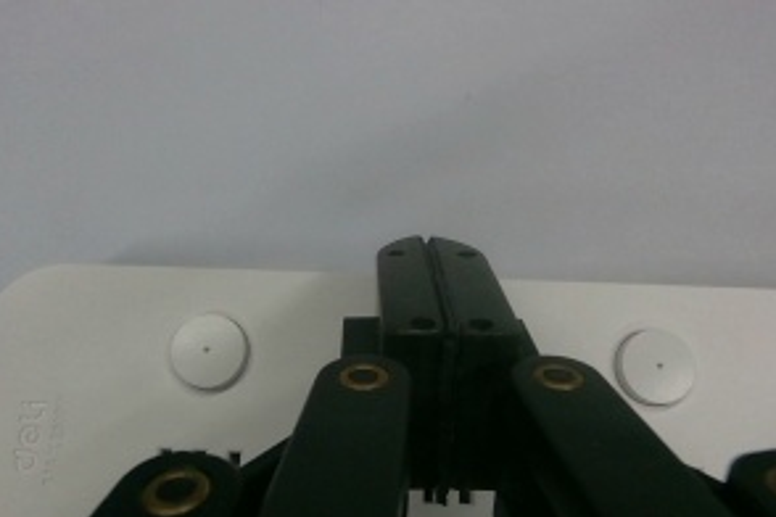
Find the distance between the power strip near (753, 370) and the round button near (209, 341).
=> About 10.4 cm.
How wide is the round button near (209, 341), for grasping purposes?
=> About 1.4 cm.
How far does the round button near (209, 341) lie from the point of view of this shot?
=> About 10.9 cm.
